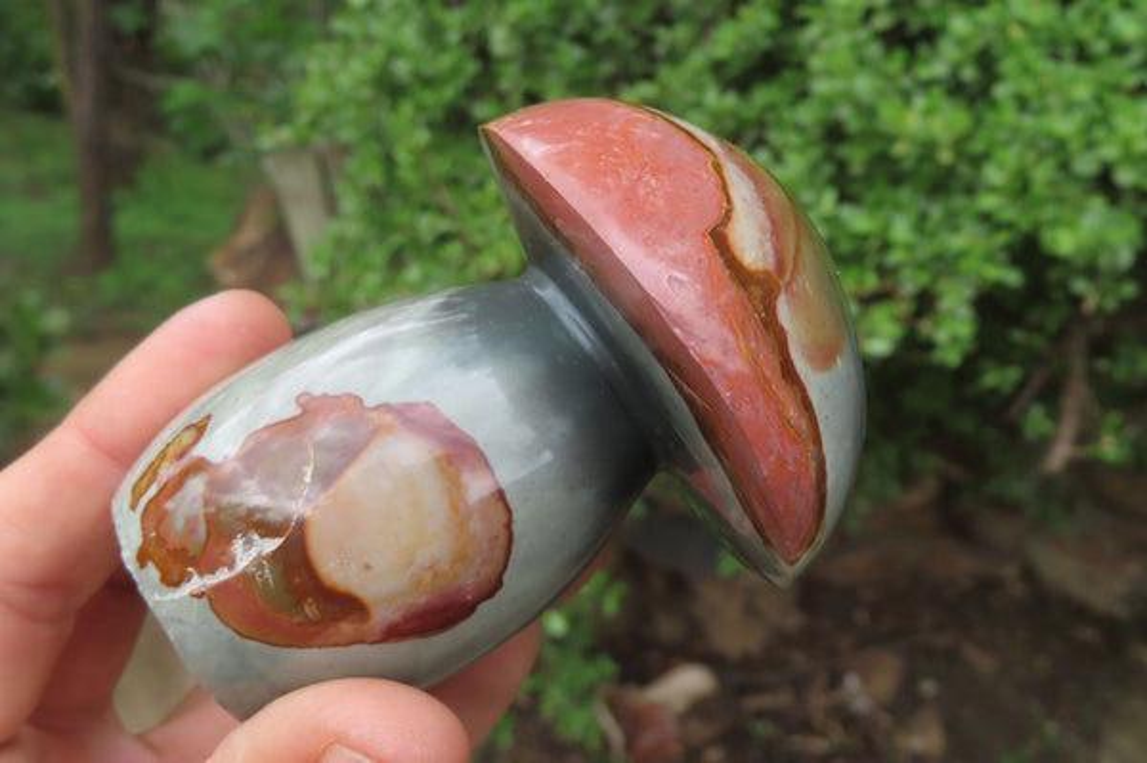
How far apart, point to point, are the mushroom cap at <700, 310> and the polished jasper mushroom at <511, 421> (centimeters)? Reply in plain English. A straight line from the mushroom cap at <700, 310> to the polished jasper mushroom at <511, 421> would be 3.2 centimeters long.
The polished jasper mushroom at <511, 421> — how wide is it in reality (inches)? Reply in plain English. The polished jasper mushroom at <511, 421> measures 2.2 inches across.
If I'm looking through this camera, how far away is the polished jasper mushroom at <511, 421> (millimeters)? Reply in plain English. The distance from the camera to the polished jasper mushroom at <511, 421> is 165 millimeters.
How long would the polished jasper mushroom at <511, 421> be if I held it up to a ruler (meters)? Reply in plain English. The true length of the polished jasper mushroom at <511, 421>, not its pixel size, is 0.096 meters.
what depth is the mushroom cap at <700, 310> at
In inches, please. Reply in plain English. The camera is separated from the mushroom cap at <700, 310> by 5.8 inches.
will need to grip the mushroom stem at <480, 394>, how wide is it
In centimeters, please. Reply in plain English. The mushroom stem at <480, 394> is approximately 4.6 centimeters in width.
